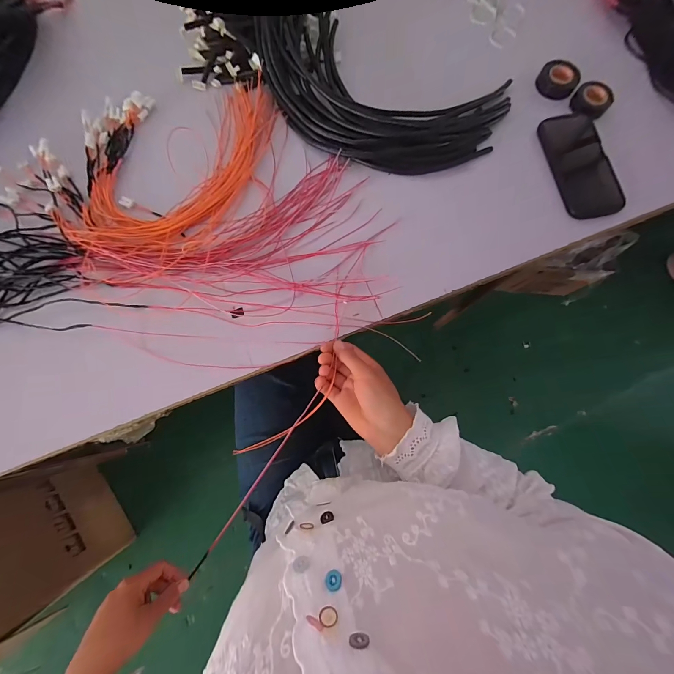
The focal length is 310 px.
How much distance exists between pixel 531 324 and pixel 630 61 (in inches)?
45.99

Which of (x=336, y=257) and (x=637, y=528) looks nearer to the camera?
(x=336, y=257)

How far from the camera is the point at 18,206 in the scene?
1.467ft

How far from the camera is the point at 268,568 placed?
260 millimetres

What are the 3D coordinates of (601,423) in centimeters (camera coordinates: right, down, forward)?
(125.4, 41.1, 144.6)

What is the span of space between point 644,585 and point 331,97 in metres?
0.632

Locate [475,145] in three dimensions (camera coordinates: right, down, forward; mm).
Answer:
(215, -298, 476)

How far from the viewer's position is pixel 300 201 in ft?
1.470

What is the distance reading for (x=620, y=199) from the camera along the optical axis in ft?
1.476

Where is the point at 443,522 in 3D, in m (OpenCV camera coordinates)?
(0.082, 0.142, 0.235)

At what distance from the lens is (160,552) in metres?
1.112

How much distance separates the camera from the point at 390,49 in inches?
22.96

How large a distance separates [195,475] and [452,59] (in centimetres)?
149.8

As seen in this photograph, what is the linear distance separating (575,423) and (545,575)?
67.31 inches

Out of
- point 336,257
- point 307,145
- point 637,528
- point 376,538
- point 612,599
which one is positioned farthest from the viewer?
point 637,528

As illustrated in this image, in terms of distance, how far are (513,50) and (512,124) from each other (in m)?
0.160

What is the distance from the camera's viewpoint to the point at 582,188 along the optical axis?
44.7cm

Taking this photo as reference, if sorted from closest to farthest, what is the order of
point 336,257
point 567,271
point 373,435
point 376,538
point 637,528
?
point 376,538 → point 373,435 → point 336,257 → point 567,271 → point 637,528

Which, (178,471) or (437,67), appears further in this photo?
(178,471)

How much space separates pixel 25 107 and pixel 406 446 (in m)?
0.769

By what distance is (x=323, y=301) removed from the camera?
1.354ft

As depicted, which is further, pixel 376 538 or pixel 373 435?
pixel 373 435

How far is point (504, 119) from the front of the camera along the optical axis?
1.606 ft
